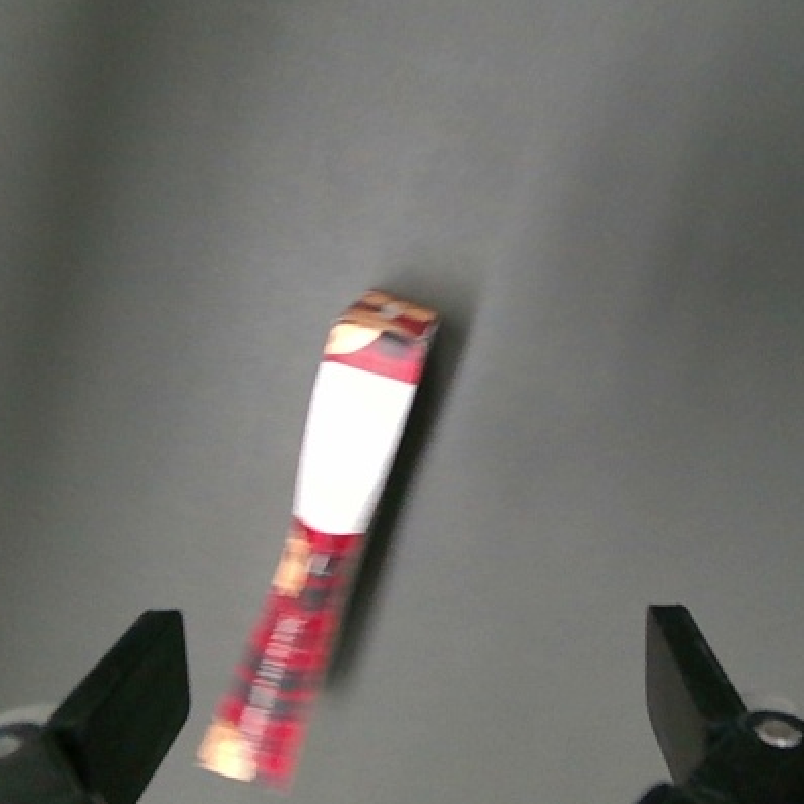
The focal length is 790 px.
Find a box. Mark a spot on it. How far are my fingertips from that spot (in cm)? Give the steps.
Where the fingertips would meet: at (409, 609), depth ≈ 16.3 cm
Box: at (328, 528), depth ≈ 36.4 cm
Ahead = object depth - fingertip depth = 36.4 - 16.3 = 20.1 cm
Right of the fingertips ≈ -5.2 cm
Down from the fingertips ≈ 2.7 cm
Distance = sqrt(ahead^2 + right^2 + down^2) = sqrt(20.1^2 + (-5.2)^2 + 2.7^2) = 20.9 cm
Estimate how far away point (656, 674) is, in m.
0.138
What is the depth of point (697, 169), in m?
0.389
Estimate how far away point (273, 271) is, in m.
0.418
